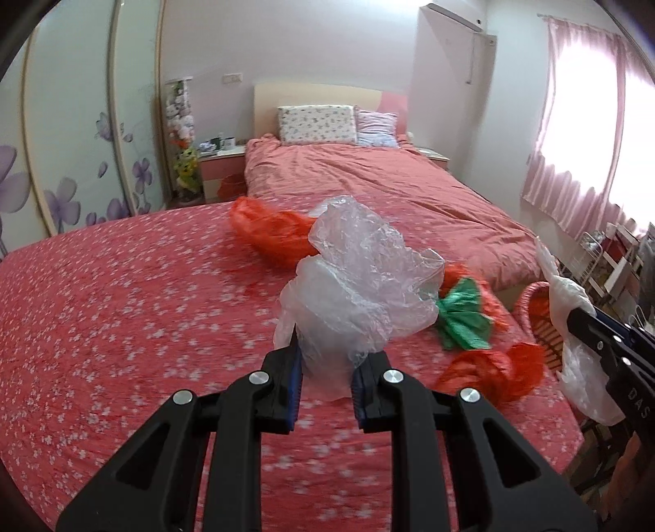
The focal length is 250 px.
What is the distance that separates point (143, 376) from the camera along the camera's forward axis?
17.9 cm

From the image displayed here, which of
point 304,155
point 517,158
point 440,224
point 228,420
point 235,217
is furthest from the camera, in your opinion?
point 517,158

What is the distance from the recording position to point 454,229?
97.0cm

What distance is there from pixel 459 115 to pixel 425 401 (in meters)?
3.337

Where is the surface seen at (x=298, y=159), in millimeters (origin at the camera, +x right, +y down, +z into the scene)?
(-187, -726, 1586)

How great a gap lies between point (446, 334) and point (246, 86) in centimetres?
238.2

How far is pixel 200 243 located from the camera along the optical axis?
0.347 meters

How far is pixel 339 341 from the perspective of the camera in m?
0.092

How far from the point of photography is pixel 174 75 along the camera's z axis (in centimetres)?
141.7

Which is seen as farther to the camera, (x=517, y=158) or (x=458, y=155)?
(x=458, y=155)

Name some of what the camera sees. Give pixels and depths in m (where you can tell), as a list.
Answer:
- green bag (465, 313): 0.246 m
- crumpled clear plastic bag (360, 278)
- flowered red bedspread (123, 307): 0.236 m

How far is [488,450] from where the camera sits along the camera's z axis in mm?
41

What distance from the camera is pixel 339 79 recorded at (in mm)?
1881

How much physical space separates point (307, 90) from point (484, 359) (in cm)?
234.9

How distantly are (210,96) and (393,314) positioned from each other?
243.6cm

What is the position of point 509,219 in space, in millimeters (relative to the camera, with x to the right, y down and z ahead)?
(1067, -283, 1168)

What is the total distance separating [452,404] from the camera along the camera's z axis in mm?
66

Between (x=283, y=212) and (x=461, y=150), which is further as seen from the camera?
(x=461, y=150)
